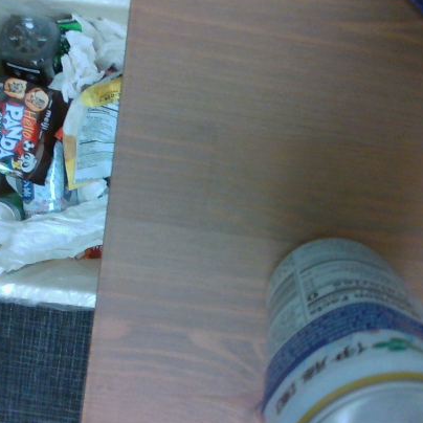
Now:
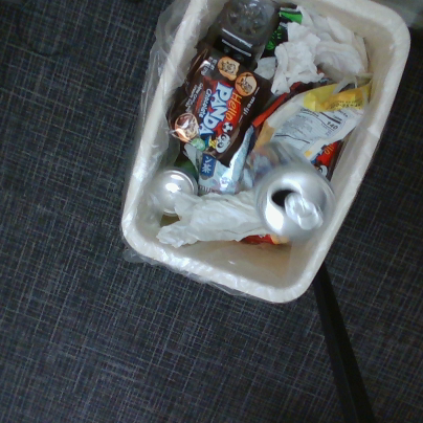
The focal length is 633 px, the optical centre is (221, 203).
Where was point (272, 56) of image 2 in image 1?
[57, 67]
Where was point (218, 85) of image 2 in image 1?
[7, 106]
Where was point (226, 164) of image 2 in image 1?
[41, 183]
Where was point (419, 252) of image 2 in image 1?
hidden
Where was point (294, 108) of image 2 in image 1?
[79, 109]
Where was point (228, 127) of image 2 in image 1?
[29, 145]
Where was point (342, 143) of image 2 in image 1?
hidden
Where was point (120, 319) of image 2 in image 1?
[41, 375]
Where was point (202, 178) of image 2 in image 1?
[25, 203]
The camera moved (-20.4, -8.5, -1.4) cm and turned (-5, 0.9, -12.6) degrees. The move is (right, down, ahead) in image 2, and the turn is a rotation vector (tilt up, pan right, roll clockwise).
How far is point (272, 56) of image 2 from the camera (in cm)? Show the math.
Same point in image 1: (57, 67)
Lens distortion: small
With the camera's turn undone = (57, 67) rotated by (5, -0.9, 12.6) degrees = (83, -27)
Parallax in x = 83 − 272 = -189 px
Pixels from centre = 83 − 221 = -138 px
Depth = (focal length × move right − pixels from centre × move ahead) ÷ parallax = (633 × (-20.4) − (-138) × (-1.4)) ÷ (-189) = (-12913.2 − 193.2) ÷ (-189) = -13106.4 ÷ (-189) = 69.3 cm
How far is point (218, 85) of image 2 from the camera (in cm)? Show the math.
Same point in image 1: (7, 106)
Lens distortion: small
With the camera's turn undone = (7, 106) rotated by (5, -0.9, 12.6) degrees = (25, 1)
Parallax in x = 25 − 218 = -193 px
Pixels from centre = 25 − 221 = -196 px
Depth = (focal length × move right − pixels from centre × move ahead) ÷ parallax = (633 × (-20.4) − (-196) × (-1.4)) ÷ (-193) = (-12913.2 − 274.4) ÷ (-193) = -13187.6 ÷ (-193) = 68.3 cm
